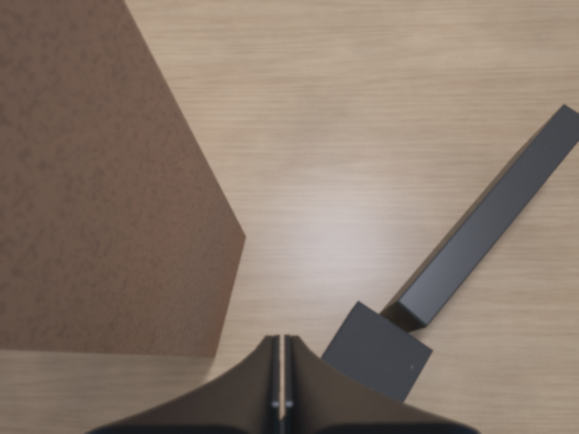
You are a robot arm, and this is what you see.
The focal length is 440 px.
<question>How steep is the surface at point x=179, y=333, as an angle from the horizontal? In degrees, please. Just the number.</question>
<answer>90</answer>
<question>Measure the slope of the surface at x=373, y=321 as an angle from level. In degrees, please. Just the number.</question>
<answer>0</answer>
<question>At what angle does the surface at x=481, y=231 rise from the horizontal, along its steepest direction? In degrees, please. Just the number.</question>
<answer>0</answer>
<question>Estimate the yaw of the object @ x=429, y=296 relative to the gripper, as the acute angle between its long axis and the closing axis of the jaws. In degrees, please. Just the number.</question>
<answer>47</answer>
